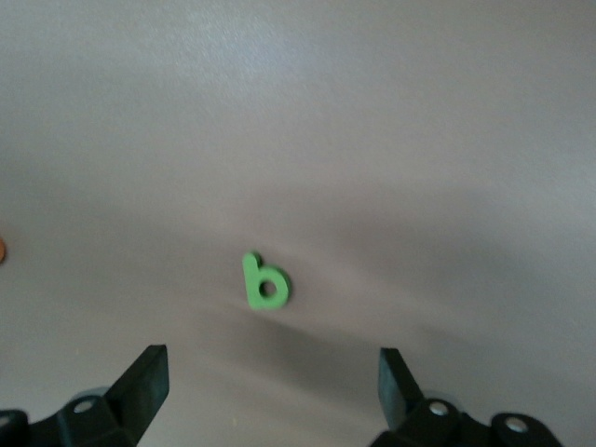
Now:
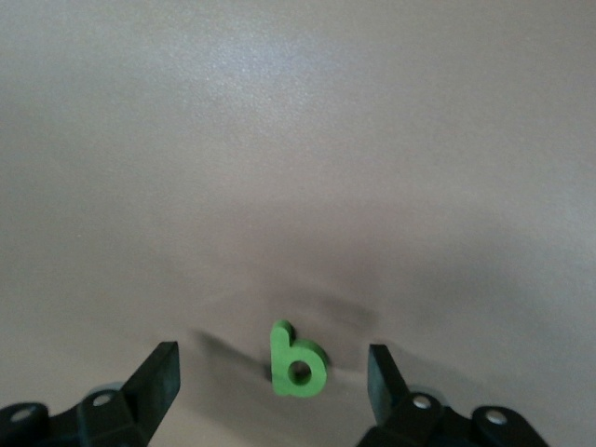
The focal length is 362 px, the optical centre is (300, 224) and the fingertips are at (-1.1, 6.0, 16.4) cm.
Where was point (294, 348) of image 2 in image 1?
[262, 270]
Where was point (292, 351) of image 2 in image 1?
[261, 272]
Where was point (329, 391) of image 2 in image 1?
[295, 309]
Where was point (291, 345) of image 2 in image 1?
[260, 268]
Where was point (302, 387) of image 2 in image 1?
[270, 301]
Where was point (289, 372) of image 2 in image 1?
[259, 289]
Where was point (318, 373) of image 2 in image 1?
[281, 290]
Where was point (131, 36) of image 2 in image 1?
[114, 33]
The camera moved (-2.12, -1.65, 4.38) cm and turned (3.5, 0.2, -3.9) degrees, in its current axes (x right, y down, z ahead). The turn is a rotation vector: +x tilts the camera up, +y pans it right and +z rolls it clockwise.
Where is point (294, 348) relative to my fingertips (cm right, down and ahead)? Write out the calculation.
Match in image 1: (262, 270)
Lens distortion: small
Corrected for the turn = (262, 270) rotated by (-3.5, -0.2, 3.9) degrees = (257, 290)
Shift in y = 290 - 348 = -58 px
Pixels from centre = 290 - 224 = 66 px
Depth = (focal length · move down - pixels from centre · move ahead) / shift = (362 · (-1.65) - 66 · 4.38) / (-58) = (-597.3 - 289.08) / (-58) = -886.38 / (-58) = 15.3 cm
Right of the camera = (x - centre x) · depth / focal length = (294 - 300) · 15.3 / 362 = -0.3 cm
Down from the camera = (y - centre y) · depth / focal length = (348 - 224) · 15.3 / 362 = 5.2 cm
Offset = (right, down, depth) - fingertips = (-0.3, 5.2, 15.3) - (-1.1, 6.0, 16.4) = (0.8, -0.8, -1.1) cm
Between the fingers? yes
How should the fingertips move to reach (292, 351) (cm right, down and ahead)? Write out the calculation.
Match in image 1: (261, 272)
Lens distortion: small
Corrected for the turn = (261, 272) rotated by (-3.5, -0.2, 3.9) degrees = (255, 292)
Shift in y = 292 - 351 = -59 px
Pixels from centre = 292 - 224 = 68 px
Depth = (focal length · move down - pixels from centre · move ahead) / shift = (362 · (-1.65) - 68 · 4.38) / (-59) = (-597.3 - 297.84) / (-59) = -895.14 / (-59) = 15.2 cm
Right of the camera = (x - centre x) · depth / focal length = (292 - 300) · 15.2 / 362 = -0.3 cm
Down from the camera = (y - centre y) · depth / focal length = (351 - 224) · 15.2 / 362 = 5.3 cm
Offset = (right, down, depth) - fingertips = (-0.3, 5.3, 15.2) - (-1.1, 6.0, 16.4) = (0.8, -0.7, -1.2) cm
Between the fingers? yes
